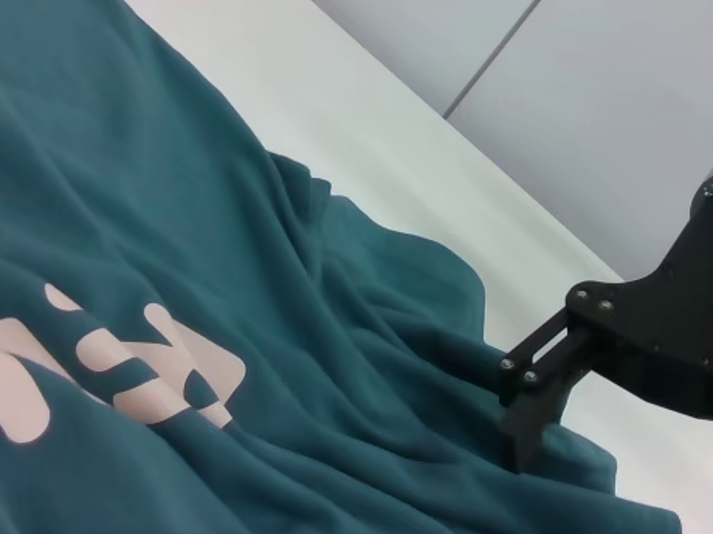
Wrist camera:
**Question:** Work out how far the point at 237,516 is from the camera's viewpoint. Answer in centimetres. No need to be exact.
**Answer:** 29 centimeters

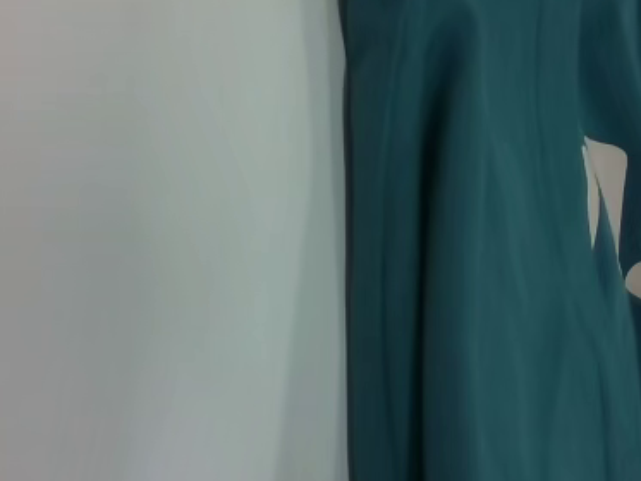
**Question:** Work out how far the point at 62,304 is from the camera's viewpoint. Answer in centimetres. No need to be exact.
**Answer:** 14 centimeters

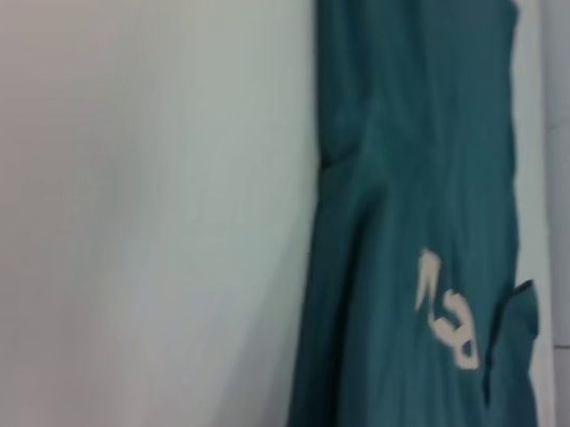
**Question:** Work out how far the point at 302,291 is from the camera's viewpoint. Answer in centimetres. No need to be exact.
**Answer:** 25 centimeters

